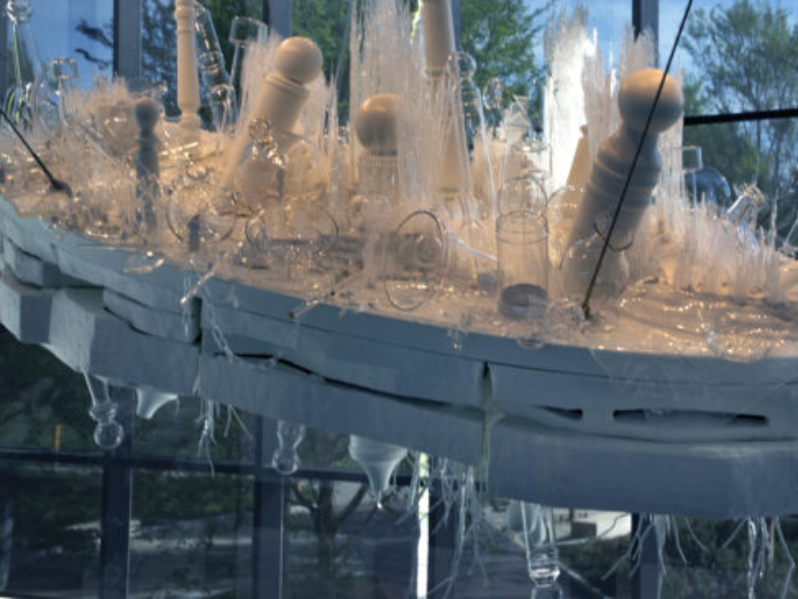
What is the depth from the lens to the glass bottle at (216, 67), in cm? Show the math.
Edge pixels: (202, 4), (214, 128)
Actual size across the view ≈ 26.7 cm
Size in the image = √((214 - 202)² + (128 - 4)²) = 125 px
Focal length ≈ 910 px
Distance = focal length × actual size / size in the image = 910 × 26.7 / 125 = 194.4 cm
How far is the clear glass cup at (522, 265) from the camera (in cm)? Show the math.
Edge pixels: (520, 209), (524, 319)
Actual size across the view ≈ 13.1 cm
Size in the image = √((524 - 520)² + (319 - 209)²) = 110 px
Distance = focal length × actual size / size in the image = 910 × 13.1 / 110 = 108.4 cm
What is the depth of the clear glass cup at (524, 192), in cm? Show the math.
Edge pixels: (497, 195), (547, 196)
Actual size across the view ≈ 6.5 cm
Size in the image = √((547 - 497)² + (196 - 195)²) = 50 px
Distance = focal length × actual size / size in the image = 910 × 6.5 / 50 = 118.3 cm
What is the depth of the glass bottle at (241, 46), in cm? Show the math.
Edge pixels: (266, 24), (236, 102)
Actual size across the view ≈ 17.1 cm
Size in the image = √((266 - 236)² + (102 - 24)²) = 84 px
Distance = focal length × actual size / size in the image = 910 × 17.1 / 84 = 185.3 cm
